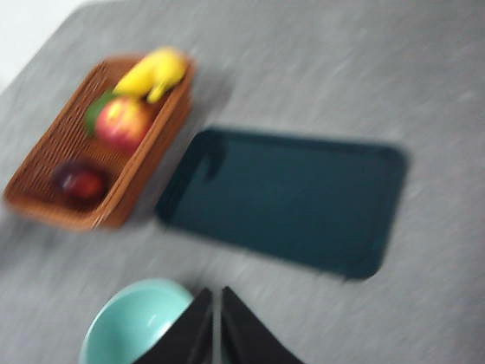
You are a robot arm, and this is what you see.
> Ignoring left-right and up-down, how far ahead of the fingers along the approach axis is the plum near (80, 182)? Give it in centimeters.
37.4cm
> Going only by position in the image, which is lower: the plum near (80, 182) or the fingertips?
the fingertips
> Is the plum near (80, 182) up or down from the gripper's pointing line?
down
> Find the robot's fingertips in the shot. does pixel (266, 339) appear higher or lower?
lower
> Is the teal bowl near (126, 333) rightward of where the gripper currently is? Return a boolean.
false
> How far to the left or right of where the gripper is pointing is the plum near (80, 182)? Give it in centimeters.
17.2cm to the left
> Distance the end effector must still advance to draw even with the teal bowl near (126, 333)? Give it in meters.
0.216m
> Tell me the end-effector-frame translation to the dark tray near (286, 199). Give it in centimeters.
7.9cm to the right, then 7.7cm down, then 30.2cm forward
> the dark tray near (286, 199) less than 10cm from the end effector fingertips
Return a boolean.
false
